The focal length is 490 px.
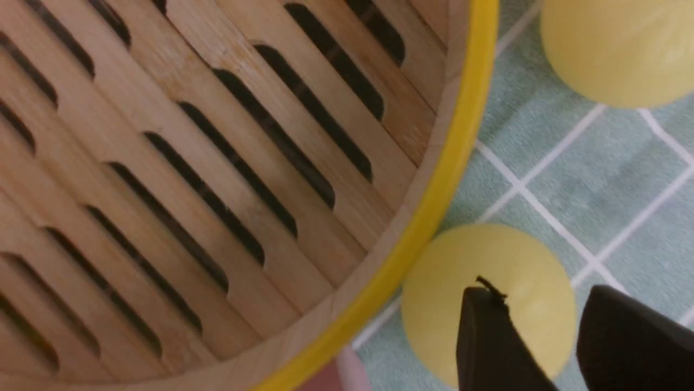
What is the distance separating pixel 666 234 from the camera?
0.567 ft

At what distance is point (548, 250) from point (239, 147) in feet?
0.343

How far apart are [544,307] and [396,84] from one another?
0.083 metres

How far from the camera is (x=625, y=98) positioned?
0.153 meters

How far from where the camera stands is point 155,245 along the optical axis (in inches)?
5.99

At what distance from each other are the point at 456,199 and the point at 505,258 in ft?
0.085

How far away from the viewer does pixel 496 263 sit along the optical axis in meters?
0.155

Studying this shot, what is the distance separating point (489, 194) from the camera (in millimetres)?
168

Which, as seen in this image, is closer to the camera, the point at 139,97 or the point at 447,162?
the point at 447,162

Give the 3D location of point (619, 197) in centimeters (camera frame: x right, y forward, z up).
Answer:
(9.4, 17.1, 0.1)

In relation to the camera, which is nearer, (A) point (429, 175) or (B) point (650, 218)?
(A) point (429, 175)

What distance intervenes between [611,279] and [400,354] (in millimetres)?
78

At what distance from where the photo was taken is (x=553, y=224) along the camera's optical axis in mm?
170

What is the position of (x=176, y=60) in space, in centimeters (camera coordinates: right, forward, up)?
(-5.1, 14.6, 4.2)

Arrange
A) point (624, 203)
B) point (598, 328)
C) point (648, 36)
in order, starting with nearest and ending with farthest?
point (598, 328), point (648, 36), point (624, 203)

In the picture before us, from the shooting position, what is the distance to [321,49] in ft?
0.498

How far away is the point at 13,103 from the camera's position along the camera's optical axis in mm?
145

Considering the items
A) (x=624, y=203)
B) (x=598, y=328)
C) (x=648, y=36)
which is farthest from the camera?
(x=624, y=203)

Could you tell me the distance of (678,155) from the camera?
0.171 metres

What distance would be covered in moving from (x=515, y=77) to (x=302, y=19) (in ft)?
0.241

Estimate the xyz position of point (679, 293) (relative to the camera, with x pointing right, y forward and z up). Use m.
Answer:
(0.117, 0.174, -0.033)

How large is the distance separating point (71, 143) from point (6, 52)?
0.109ft

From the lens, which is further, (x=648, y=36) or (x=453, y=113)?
(x=648, y=36)
